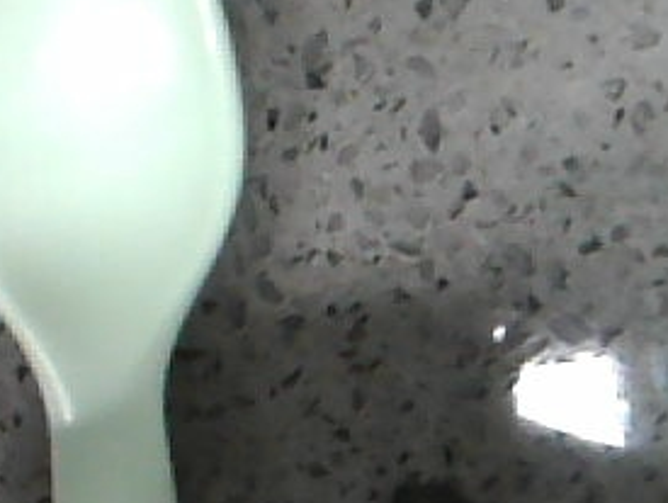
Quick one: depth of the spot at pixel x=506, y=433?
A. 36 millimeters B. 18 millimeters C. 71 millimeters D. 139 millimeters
D. 139 millimeters
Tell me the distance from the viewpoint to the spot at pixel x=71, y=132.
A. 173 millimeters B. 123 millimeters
B. 123 millimeters
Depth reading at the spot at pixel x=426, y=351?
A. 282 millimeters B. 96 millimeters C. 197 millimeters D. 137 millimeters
D. 137 millimeters
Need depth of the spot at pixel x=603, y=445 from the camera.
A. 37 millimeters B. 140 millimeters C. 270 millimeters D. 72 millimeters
B. 140 millimeters
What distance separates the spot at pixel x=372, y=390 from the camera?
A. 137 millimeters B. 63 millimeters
A. 137 millimeters
